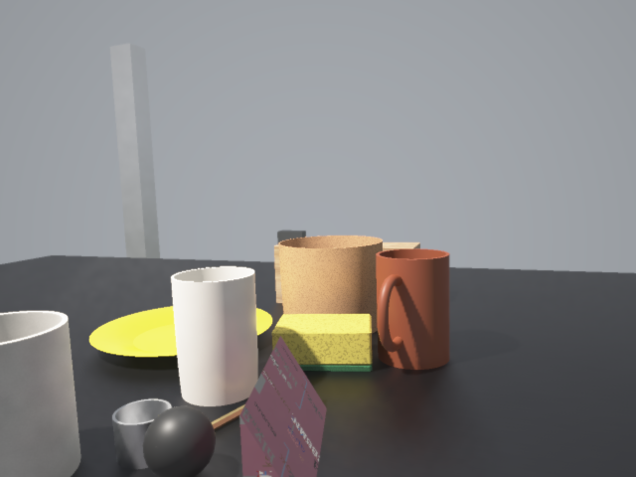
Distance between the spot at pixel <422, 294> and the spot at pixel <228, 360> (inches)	7.2 inches
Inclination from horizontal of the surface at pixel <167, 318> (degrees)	18 deg
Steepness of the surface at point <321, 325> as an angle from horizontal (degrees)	0 deg
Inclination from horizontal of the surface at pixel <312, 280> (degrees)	89 deg
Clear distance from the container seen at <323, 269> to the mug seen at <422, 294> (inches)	1.7 inches
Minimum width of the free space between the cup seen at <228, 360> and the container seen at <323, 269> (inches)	4.5 inches
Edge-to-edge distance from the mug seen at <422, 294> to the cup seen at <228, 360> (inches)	4.1 inches
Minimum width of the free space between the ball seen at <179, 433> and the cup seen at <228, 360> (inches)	2.8 inches
